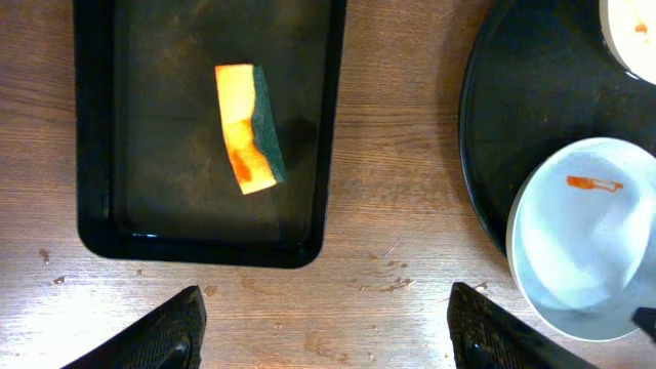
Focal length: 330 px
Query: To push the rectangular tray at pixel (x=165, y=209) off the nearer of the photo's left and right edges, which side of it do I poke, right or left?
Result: right
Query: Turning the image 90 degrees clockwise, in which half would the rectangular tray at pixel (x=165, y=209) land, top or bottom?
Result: top
